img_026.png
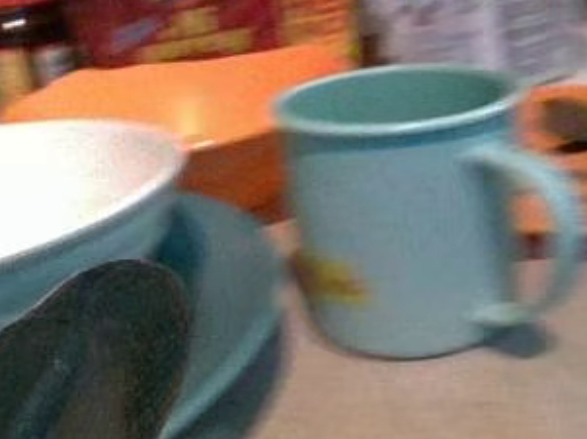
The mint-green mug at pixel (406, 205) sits 22.6 centimetres from the camera.
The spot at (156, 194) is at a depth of 22.6 centimetres.
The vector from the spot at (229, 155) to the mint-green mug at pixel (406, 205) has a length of 11.3 centimetres.
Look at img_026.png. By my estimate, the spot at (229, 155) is 32.0 centimetres from the camera.
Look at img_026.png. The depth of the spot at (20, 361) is 7.3 centimetres.
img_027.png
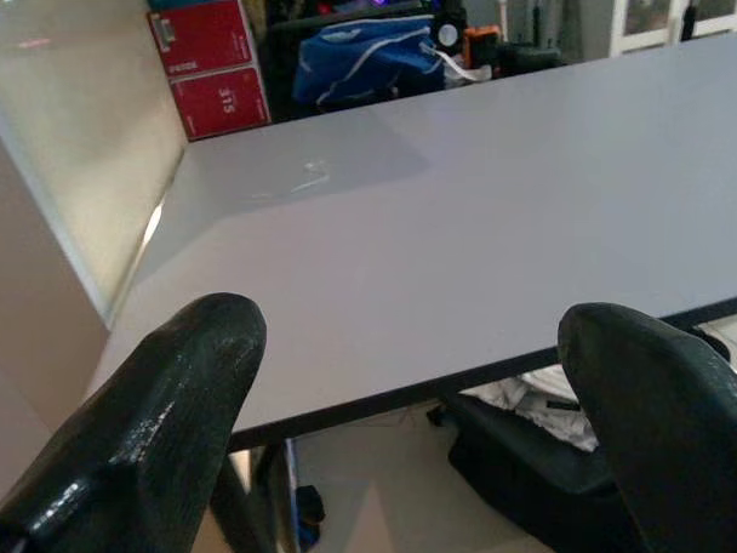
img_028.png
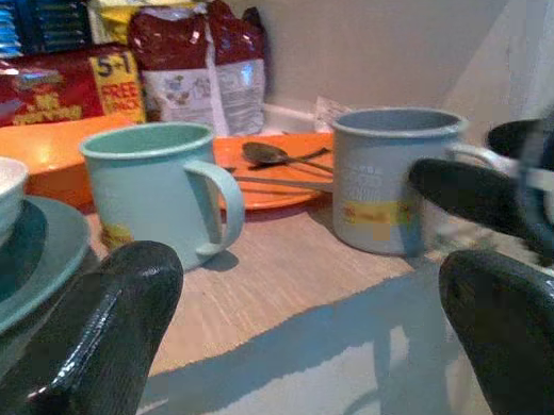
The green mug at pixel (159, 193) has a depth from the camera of 23.9 centimetres.
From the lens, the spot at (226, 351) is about 20.1 centimetres away.
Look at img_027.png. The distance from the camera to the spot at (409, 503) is 94.0 centimetres.
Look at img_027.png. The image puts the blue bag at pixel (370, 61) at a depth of 92.7 centimetres.
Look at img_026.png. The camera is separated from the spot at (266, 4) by 49.4 centimetres.
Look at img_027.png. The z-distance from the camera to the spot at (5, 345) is 36.3 centimetres.
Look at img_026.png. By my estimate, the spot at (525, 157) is 21.4 centimetres from the camera.
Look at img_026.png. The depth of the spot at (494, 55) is 51.9 centimetres.
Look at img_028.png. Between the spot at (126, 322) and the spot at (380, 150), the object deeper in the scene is the spot at (380, 150).
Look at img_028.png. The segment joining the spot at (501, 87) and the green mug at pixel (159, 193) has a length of 25.9 centimetres.
